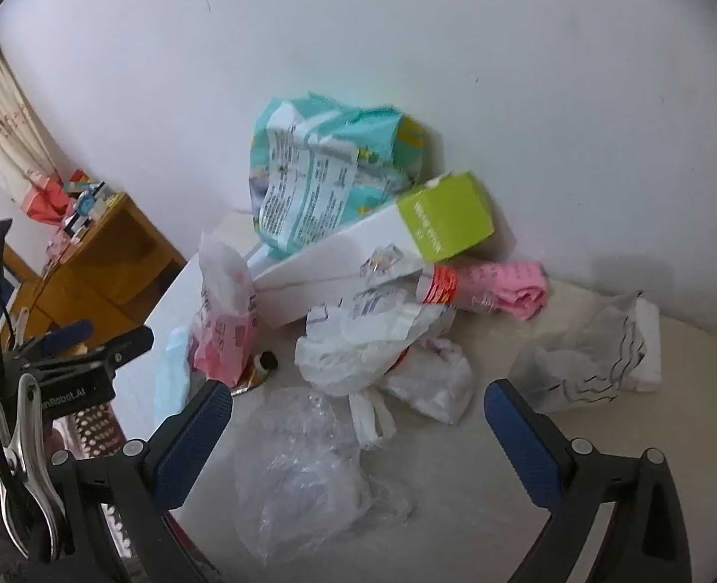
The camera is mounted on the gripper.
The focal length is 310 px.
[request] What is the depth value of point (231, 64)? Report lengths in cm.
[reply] 23.0 centimetres.
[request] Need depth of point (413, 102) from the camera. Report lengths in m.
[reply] 0.198 metres.
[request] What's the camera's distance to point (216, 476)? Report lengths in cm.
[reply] 24.8 centimetres.
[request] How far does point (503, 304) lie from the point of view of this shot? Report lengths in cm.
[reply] 23.9 centimetres.
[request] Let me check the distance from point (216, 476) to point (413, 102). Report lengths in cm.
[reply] 38.3 centimetres.
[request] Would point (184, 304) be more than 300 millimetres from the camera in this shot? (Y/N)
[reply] Y.
